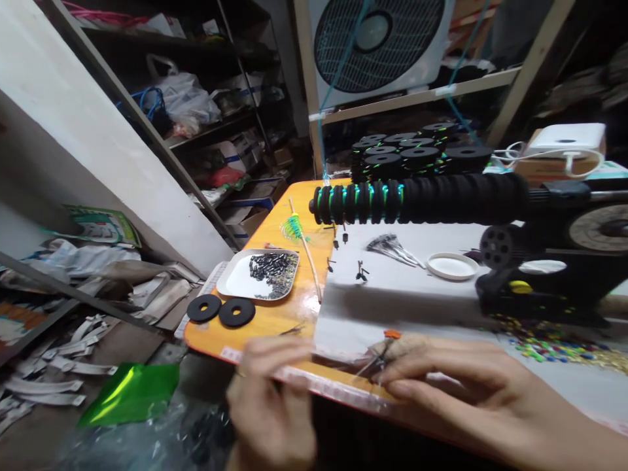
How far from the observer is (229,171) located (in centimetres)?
115.0

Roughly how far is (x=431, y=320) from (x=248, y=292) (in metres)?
0.248

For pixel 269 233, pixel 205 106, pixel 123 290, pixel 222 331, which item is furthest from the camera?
pixel 205 106

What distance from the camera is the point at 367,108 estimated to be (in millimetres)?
608

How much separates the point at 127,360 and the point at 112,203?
0.722 m

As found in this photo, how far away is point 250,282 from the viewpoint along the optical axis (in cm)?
35.8

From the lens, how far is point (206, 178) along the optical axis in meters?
1.100

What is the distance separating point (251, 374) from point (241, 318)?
0.169 m

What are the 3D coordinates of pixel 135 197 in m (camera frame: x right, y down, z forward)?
(-0.593, -0.169, 0.583)

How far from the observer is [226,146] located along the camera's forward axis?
1.167m

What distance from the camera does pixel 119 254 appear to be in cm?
66.2

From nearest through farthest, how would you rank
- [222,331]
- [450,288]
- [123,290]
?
[222,331] < [450,288] < [123,290]

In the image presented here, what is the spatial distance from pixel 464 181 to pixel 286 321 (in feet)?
1.243

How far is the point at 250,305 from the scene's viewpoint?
1.020 feet

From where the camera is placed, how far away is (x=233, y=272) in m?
0.380

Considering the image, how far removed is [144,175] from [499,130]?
40.27 inches

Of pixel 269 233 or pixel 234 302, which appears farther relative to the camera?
pixel 269 233

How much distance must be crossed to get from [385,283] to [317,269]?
0.347 ft

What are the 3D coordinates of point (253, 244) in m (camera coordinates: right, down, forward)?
(-0.134, 0.028, 0.449)

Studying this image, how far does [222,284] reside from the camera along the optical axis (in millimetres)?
360

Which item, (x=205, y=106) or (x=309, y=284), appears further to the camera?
(x=205, y=106)

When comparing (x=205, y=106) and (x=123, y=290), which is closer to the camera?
(x=123, y=290)

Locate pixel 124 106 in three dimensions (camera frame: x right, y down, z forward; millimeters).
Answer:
(-634, -583, 571)
